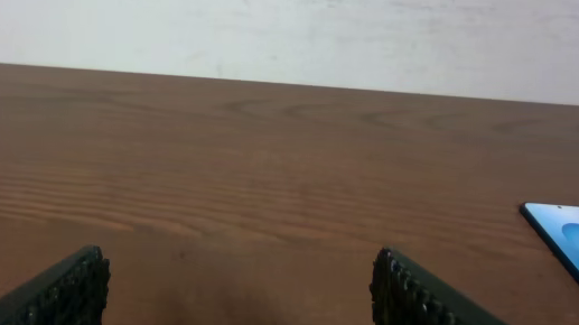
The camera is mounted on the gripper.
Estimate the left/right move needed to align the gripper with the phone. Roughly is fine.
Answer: 0.31 m to the right
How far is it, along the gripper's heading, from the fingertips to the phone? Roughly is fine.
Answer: 0.20 m
